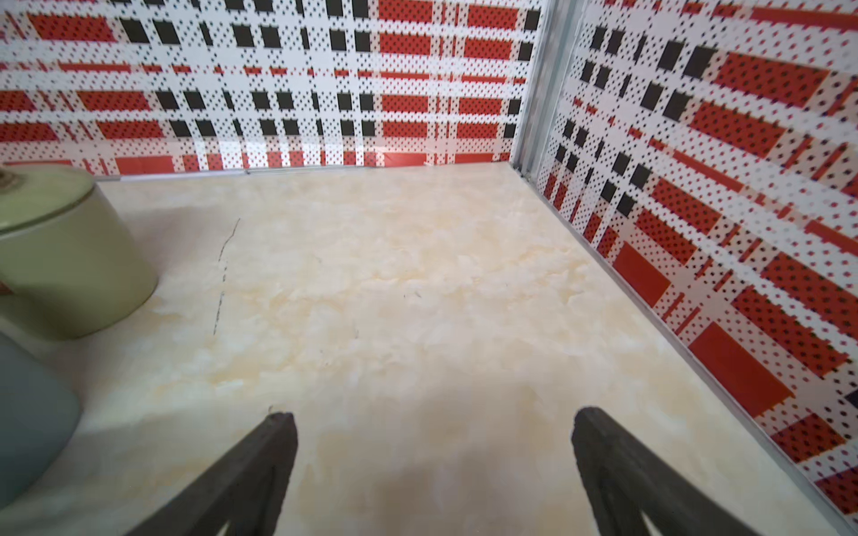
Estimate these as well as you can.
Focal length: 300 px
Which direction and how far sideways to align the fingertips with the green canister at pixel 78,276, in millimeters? Approximately 231 millimeters to the left.
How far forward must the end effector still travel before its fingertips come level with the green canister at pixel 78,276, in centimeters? 10.6 centimeters in the pointing direction.
